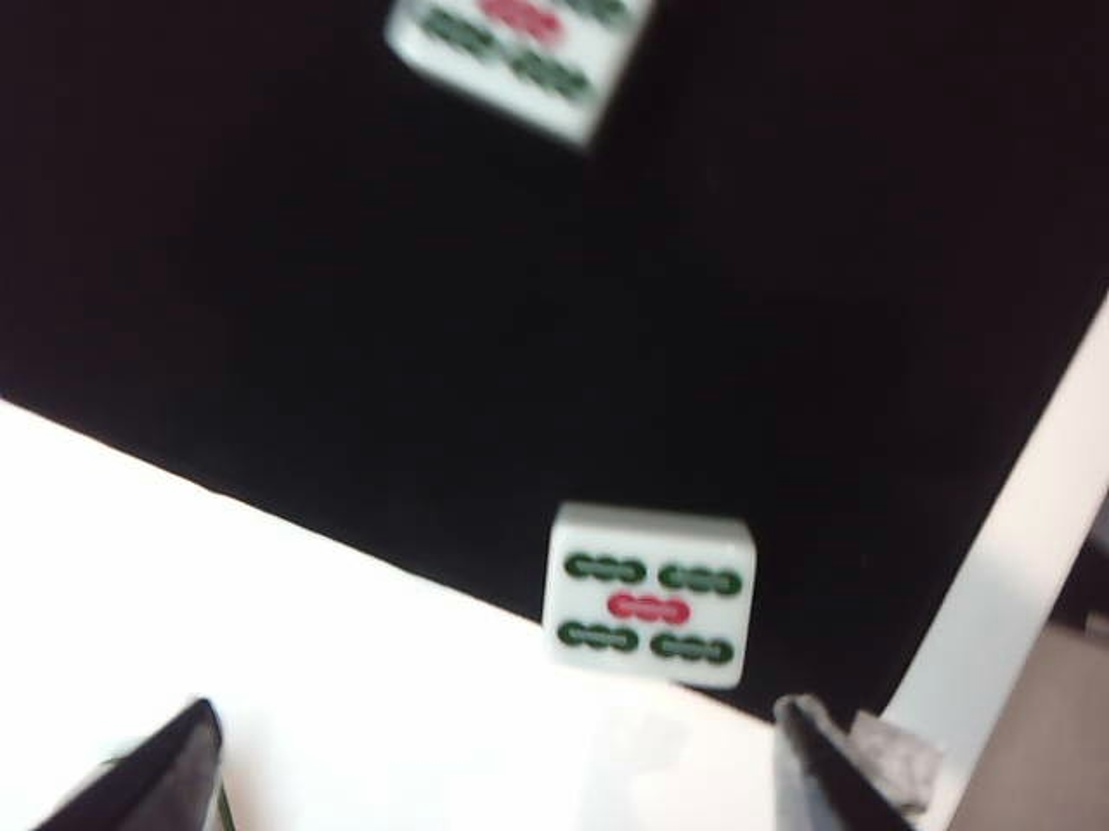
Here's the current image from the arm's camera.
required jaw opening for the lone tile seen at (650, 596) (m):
0.044
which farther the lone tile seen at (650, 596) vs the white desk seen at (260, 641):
white desk
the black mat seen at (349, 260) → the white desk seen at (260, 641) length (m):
0.103
